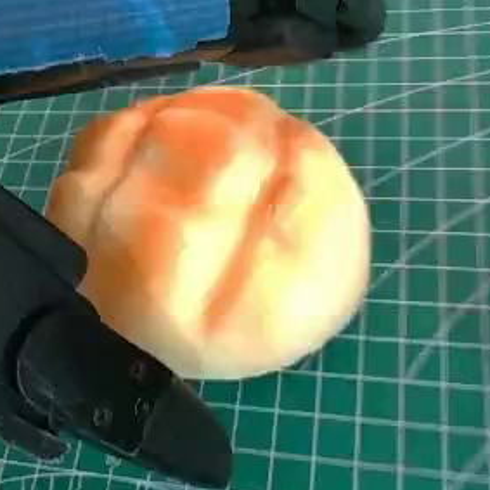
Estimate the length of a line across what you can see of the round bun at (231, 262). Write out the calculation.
Physical size ≈ 6.9 cm
Edges: (154, 96), (281, 369)
Size in pixels = sqrt((281 - 154)^2 + (369 - 96)^2) = 301 px
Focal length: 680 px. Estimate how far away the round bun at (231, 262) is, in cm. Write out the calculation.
Depth = focal length * physical size / size in pixels = 680 * 6.9 / 301 = 15.6 cm
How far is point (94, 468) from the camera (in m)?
0.164
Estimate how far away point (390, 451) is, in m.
0.152
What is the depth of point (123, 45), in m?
0.071
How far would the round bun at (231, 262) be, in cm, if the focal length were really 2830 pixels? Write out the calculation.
Depth = focal length * physical size / size in pixels = 2830 * 6.9 / 301 = 64.9 cm
